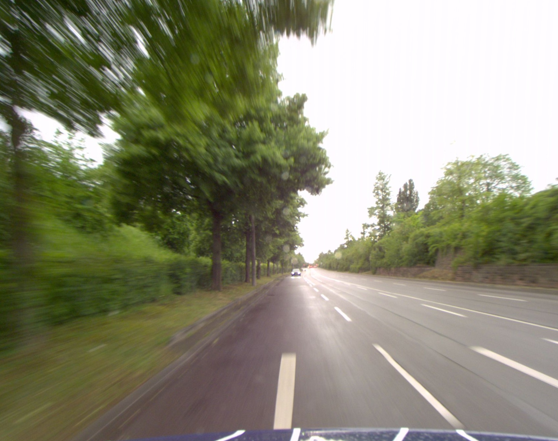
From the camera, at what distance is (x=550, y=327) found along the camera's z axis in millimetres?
7338

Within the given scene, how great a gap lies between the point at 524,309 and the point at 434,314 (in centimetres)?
352

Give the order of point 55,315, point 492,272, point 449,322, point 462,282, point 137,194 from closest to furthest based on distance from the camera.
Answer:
point 55,315, point 449,322, point 137,194, point 492,272, point 462,282

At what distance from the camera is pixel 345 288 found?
23.1m

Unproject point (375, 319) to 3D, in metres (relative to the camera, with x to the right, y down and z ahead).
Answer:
(3.03, 3.11, 9.47)

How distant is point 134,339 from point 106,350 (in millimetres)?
730

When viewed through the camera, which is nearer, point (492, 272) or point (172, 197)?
point (172, 197)

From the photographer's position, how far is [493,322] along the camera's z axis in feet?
27.0

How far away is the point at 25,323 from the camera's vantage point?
4.00 meters

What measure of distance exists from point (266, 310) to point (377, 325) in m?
4.97

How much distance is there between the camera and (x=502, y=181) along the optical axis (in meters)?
39.2

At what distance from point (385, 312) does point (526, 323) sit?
4124 millimetres

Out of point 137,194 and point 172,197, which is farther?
point 172,197

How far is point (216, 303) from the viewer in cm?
1168

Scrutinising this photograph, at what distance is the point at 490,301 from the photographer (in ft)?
41.2

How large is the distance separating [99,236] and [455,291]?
20602mm

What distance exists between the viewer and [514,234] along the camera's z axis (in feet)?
60.8

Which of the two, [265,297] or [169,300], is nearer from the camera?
[169,300]

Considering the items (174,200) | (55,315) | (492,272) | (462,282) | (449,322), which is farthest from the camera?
(462,282)

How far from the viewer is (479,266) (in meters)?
21.1

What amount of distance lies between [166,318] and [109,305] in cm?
148

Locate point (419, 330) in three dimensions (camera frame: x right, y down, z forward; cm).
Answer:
(359, 280, 757)

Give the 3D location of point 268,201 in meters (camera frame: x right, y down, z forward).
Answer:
(-0.56, -1.00, 19.20)
